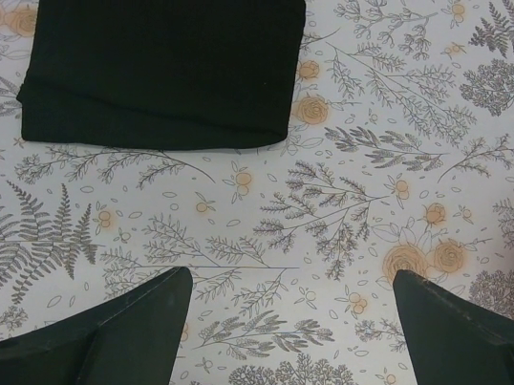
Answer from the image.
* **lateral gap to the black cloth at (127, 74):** 13.9 centimetres to the left.
